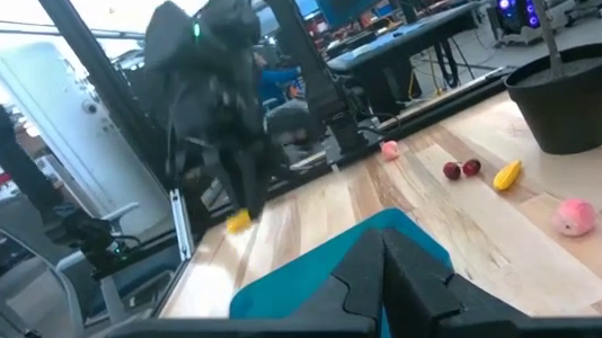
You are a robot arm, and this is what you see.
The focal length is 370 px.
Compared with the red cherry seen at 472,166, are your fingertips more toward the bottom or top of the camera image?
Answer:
bottom
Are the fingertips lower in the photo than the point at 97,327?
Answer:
no
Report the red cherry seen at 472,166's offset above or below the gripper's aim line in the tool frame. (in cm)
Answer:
down by 10.2 centimeters
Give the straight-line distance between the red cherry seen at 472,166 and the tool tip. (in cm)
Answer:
41.4 centimeters
